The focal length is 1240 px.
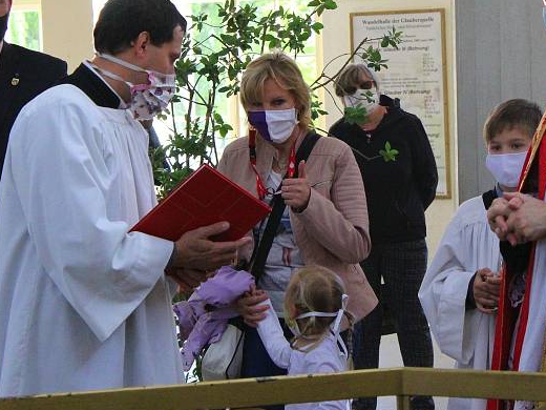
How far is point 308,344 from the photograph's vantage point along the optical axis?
4017 mm

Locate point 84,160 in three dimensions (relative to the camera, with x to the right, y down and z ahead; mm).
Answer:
(-452, -107, 2992)

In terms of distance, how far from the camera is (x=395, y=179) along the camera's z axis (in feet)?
21.4

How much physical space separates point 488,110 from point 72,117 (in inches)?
124

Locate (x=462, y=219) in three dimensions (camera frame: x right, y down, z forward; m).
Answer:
(0.58, 0.04, 3.76)

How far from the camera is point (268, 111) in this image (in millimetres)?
4131

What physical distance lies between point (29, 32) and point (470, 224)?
8.94 meters

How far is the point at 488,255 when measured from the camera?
3719 millimetres

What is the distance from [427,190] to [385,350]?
7.84 ft

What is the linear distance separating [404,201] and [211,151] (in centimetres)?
129

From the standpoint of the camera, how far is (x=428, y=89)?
10304 mm

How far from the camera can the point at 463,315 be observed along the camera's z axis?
3.61 metres

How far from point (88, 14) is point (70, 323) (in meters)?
8.52

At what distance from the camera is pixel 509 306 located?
10.8ft

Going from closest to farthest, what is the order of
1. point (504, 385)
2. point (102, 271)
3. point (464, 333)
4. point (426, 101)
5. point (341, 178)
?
1. point (504, 385)
2. point (102, 271)
3. point (464, 333)
4. point (341, 178)
5. point (426, 101)

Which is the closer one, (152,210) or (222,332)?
(152,210)

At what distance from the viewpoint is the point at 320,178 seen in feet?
14.0

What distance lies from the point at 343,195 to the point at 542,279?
1239 mm

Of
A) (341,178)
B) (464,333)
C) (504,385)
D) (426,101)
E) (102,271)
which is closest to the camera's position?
(504,385)

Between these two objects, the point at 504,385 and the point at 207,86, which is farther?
the point at 207,86

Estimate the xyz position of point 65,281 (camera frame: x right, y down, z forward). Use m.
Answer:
(-0.49, 0.18, 2.97)

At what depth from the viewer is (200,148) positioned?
5.26 m

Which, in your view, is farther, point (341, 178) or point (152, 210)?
point (341, 178)
